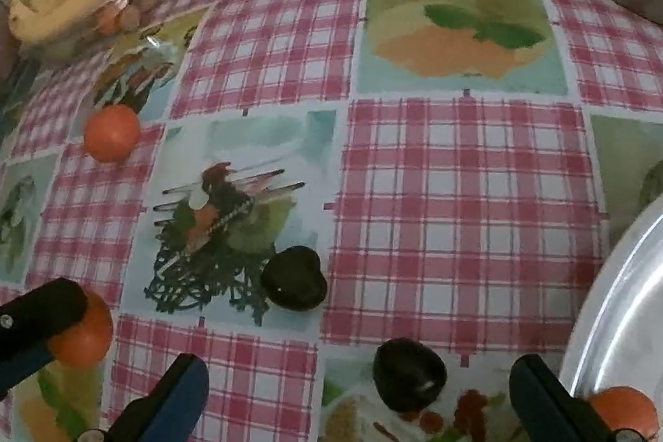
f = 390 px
To get the tangerine over to the dark plum, would it have to go right or left in the image?
[A] right [B] left
B
Is the 5.1 centimetres finger gap wide enough to fit the dark plum?
[A] Yes [B] No
A
